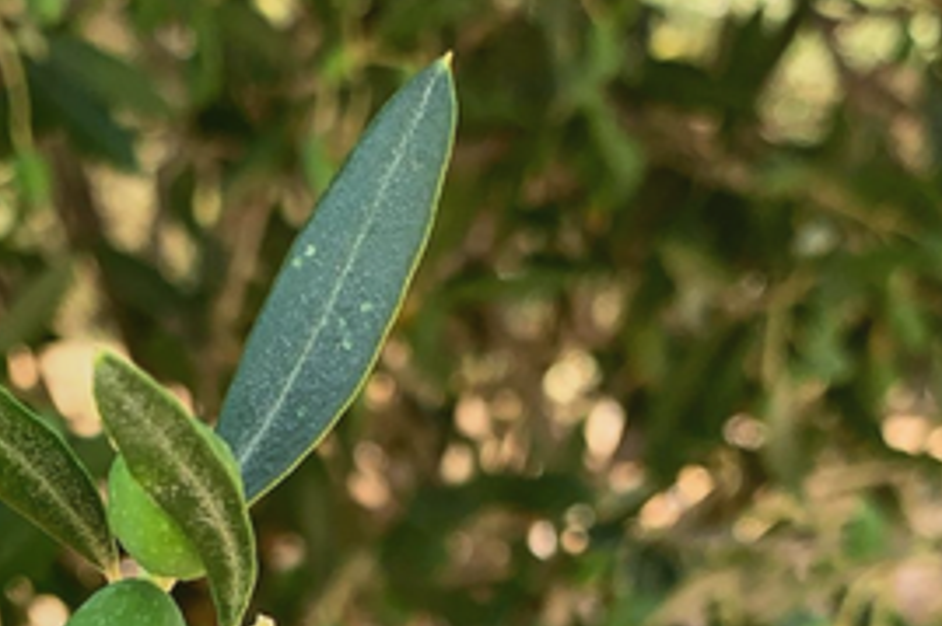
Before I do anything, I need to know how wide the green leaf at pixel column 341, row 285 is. Roughly 0.012 m
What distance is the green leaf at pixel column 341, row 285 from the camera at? Roughly 0.265 m
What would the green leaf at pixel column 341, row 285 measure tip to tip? Roughly 0.047 m
